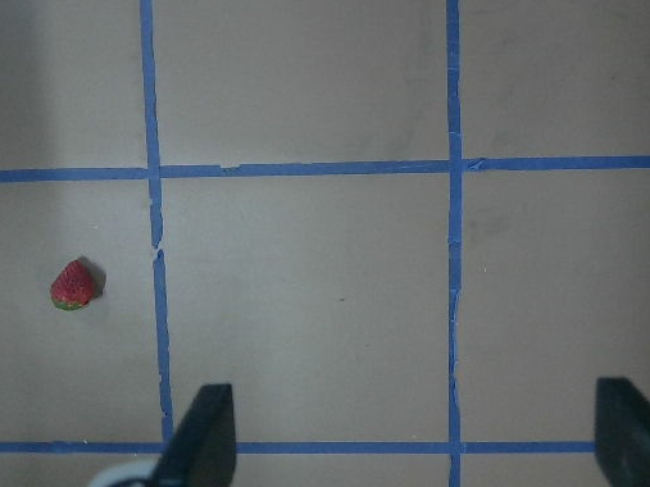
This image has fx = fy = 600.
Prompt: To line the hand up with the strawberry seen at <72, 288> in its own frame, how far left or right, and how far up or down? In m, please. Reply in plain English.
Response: The alignment correction needed for the strawberry seen at <72, 288> in gripper coordinates is 0.246 m left and 0.059 m down.

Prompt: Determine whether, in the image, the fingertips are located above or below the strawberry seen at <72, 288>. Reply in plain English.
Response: In the image, the fingertips are below the strawberry seen at <72, 288>.

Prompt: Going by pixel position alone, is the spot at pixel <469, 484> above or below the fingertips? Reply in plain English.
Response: The spot at pixel <469, 484> appears below the fingertips in the image.

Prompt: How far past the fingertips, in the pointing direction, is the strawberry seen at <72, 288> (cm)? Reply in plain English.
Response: The fingertips would draw level with the strawberry seen at <72, 288> after a forward move of 30.1 cm.

